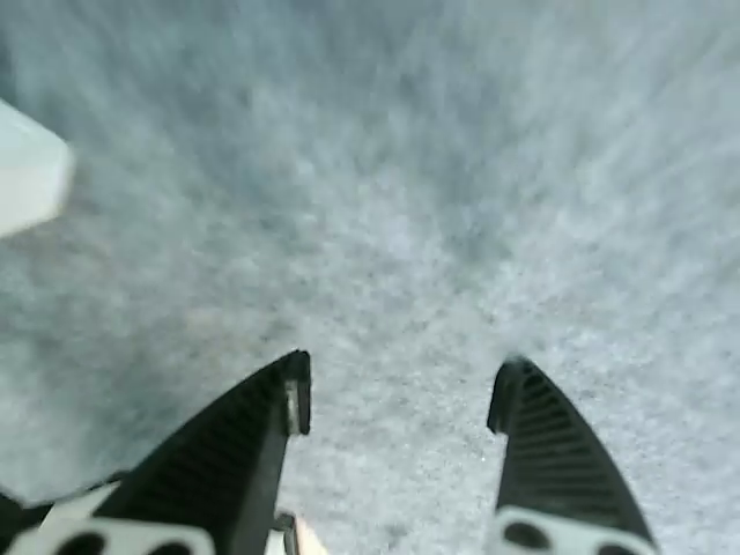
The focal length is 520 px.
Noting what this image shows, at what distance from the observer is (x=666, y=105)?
4.60 inches

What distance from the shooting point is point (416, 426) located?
17.8 centimetres

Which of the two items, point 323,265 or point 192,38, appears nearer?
point 192,38

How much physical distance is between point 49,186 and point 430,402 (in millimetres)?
127

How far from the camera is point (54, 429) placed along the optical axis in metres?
0.193

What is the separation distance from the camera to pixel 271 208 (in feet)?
0.453

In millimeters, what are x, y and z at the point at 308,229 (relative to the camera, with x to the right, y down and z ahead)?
(-15, -12, 141)

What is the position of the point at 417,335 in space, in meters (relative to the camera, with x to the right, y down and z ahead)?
(0.017, 0.019, 0.157)

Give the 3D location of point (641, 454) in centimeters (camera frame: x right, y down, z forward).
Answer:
(9.4, 6.1, 17.7)

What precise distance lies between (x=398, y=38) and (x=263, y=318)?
0.286 ft

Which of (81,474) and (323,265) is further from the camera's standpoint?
(81,474)

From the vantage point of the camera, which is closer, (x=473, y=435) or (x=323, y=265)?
(x=323, y=265)

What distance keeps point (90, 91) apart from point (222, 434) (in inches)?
3.43

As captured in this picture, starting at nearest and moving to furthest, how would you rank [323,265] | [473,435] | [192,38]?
1. [192,38]
2. [323,265]
3. [473,435]

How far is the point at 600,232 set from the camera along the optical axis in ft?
0.442

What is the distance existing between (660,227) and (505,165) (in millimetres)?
43

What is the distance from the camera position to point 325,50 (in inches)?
4.56

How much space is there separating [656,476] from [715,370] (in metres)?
0.049

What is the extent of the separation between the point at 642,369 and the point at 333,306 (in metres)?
0.094

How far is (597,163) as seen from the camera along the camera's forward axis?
4.92 inches

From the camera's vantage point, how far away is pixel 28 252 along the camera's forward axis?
0.152 metres

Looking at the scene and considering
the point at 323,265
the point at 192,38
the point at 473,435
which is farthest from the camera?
the point at 473,435

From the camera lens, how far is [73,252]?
151 millimetres
